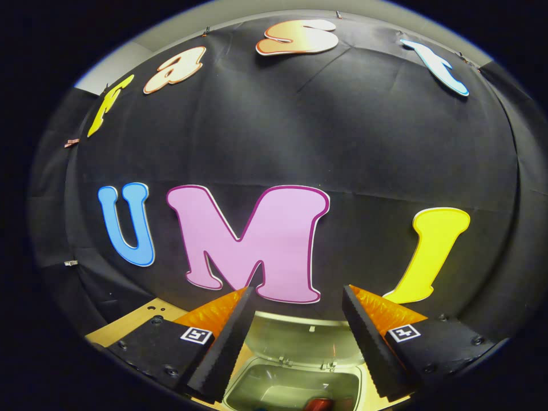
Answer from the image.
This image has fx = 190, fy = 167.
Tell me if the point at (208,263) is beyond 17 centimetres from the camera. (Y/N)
Y
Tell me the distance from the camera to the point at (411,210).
26.0 centimetres
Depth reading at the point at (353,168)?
27.4 centimetres
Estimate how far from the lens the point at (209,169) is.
33.4 centimetres
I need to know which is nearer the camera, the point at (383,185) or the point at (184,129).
the point at (383,185)
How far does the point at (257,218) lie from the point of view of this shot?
32.8 centimetres
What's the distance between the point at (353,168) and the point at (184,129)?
35.1 centimetres
